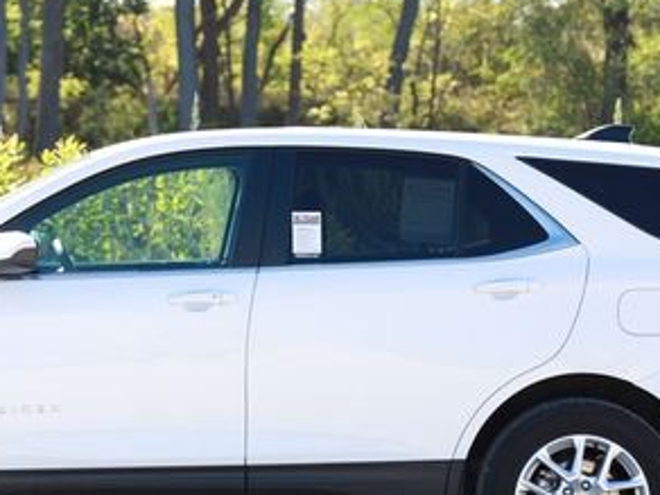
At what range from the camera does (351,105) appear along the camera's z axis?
51.4m

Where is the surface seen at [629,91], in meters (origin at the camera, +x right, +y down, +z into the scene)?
(6.34, -3.30, 46.17)

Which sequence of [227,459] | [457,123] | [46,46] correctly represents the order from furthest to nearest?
[457,123]
[46,46]
[227,459]

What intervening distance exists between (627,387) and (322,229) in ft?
4.45

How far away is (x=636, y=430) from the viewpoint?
331 inches

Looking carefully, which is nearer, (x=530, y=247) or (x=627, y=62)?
(x=530, y=247)

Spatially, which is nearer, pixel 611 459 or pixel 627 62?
pixel 611 459

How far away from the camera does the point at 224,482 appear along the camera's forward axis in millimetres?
8399

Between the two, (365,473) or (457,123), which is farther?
(457,123)

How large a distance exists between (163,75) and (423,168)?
164 ft

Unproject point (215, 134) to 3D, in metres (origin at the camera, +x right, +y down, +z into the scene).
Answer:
(-0.46, -0.46, 8.69)

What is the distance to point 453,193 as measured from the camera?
28.4 ft

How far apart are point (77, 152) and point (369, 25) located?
43579 millimetres

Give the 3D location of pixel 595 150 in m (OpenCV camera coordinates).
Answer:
(1.07, -0.39, 8.78)

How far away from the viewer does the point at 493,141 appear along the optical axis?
28.9 ft

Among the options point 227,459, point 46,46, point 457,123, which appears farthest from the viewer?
point 457,123

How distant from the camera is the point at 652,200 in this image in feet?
28.6

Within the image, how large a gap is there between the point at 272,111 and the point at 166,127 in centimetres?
393

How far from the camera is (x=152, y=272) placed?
8.44 m

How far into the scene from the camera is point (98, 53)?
52.3 m

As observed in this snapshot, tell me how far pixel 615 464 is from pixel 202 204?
195 cm

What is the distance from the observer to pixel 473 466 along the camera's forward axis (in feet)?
28.1

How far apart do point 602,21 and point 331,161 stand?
38.3 m
